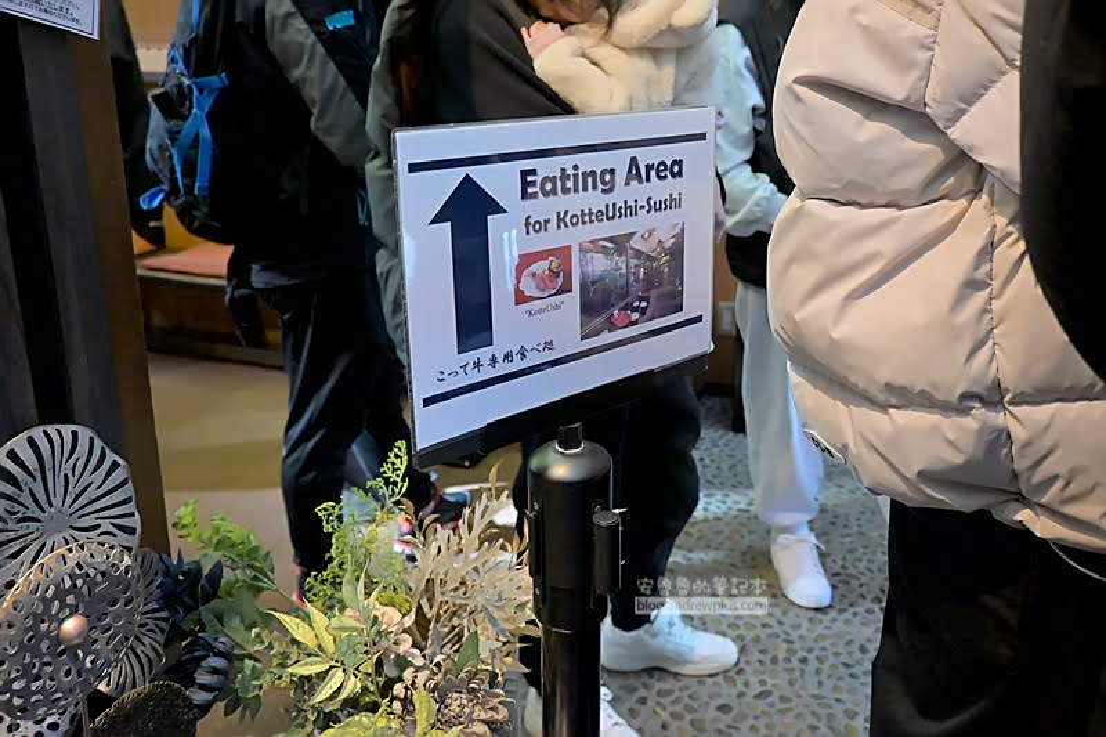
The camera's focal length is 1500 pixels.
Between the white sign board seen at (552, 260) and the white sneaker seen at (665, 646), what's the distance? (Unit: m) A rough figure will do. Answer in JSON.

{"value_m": 1.2}

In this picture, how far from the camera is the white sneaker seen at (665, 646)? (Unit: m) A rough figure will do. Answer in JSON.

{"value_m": 2.5}

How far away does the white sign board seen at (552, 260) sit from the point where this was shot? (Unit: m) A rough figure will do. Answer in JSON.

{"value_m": 1.5}

